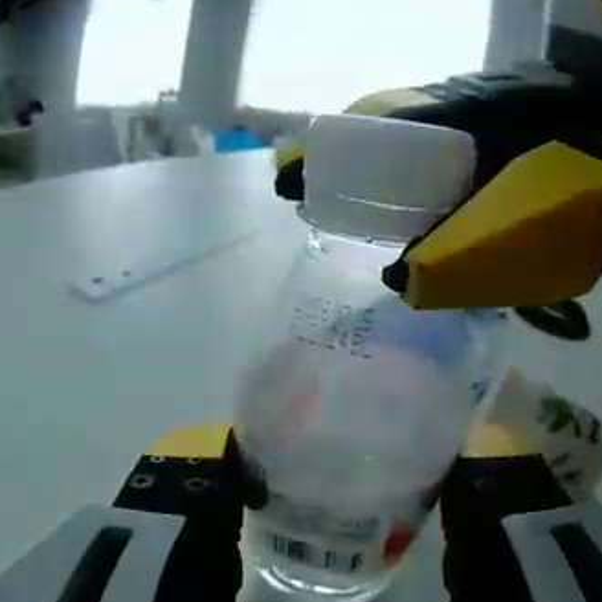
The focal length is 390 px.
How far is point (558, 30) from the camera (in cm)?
11.1
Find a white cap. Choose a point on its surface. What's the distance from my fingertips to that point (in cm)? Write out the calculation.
Where the fingertips would meet: pixel (321, 409), depth ≈ 12.4 cm
White cap: pixel (384, 178), depth ≈ 6.4 cm
Ahead = object depth - fingertip depth = 6.4 - 12.4 = -6.0 cm
Right of the fingertips ≈ 1.2 cm
Down from the fingertips ≈ -6.4 cm
Total distance = √(ahead² + right² + down²) = √((-6.0)² + 1.2² + (-6.4)²) = 8.9 cm
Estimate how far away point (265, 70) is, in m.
2.645
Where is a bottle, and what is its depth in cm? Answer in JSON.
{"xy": [362, 386], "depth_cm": 7.4}
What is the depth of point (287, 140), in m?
1.373
